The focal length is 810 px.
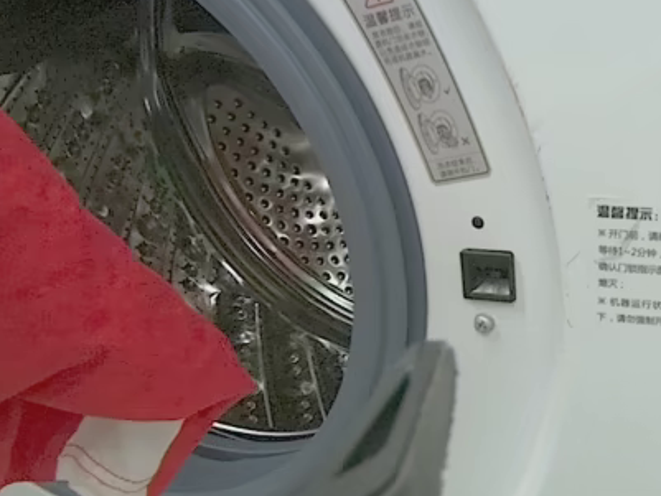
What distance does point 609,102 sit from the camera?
265 millimetres

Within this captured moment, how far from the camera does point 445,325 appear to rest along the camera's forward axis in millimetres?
352

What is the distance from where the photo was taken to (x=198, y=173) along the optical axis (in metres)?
0.883

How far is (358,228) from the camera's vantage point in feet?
1.148

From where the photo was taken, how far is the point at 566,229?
28.7 centimetres

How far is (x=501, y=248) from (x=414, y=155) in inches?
1.95

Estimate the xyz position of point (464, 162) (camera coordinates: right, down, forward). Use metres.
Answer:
(0.050, -0.034, 0.321)

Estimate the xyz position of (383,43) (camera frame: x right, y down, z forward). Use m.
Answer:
(0.020, -0.077, 0.322)

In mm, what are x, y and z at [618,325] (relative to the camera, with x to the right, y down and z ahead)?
(104, 28, 289)

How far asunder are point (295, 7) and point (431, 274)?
0.375 ft

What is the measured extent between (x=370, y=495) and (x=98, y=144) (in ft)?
2.528

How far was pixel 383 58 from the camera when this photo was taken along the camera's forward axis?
324 mm

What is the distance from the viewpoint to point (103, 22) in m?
0.768

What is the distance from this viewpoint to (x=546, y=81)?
0.897 ft

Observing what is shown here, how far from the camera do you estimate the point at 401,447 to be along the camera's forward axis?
0.299ft

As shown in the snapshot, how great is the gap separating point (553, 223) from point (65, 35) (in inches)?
20.57
